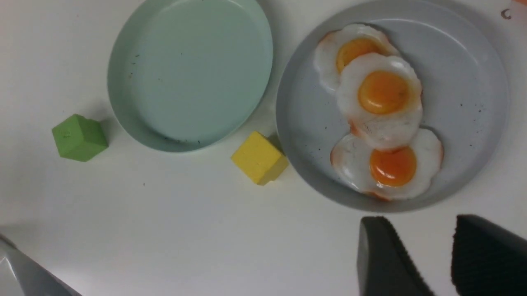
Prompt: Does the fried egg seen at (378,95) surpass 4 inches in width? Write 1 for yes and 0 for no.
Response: 0

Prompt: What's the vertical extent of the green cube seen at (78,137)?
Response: I'd say 1.5 inches.

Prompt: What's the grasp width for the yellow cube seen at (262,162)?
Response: I'd estimate 1.8 inches.

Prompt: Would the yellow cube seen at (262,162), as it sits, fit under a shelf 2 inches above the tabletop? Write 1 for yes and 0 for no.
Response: 1

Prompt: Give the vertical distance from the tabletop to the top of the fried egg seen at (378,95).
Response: Its top is 0.9 inches up.

